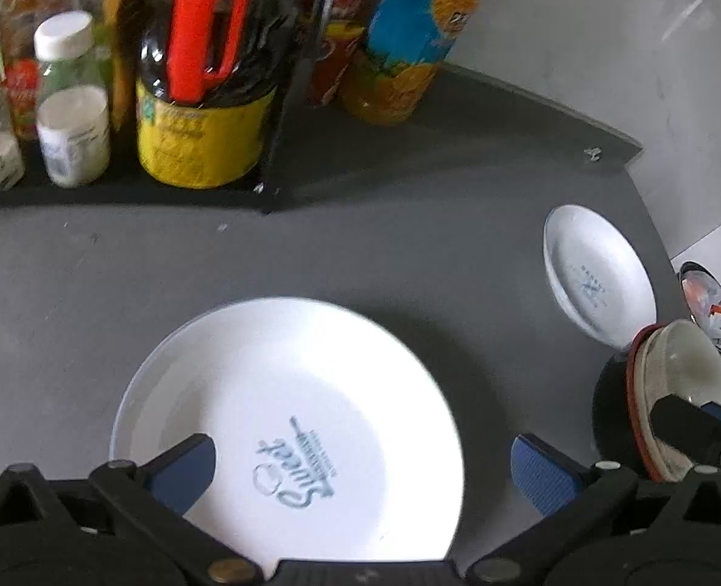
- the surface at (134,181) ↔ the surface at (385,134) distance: 10in
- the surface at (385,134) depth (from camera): 18in
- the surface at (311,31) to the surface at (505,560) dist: 10in
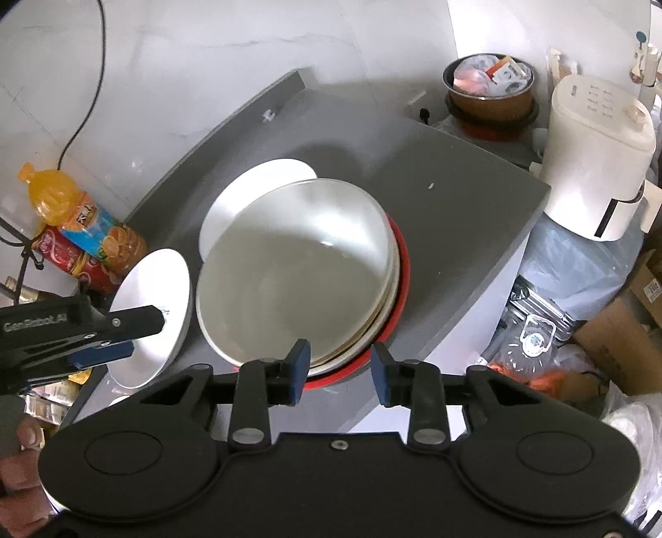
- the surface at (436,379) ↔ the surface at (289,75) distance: 24in
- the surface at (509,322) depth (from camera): 30in
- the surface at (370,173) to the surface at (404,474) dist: 14in
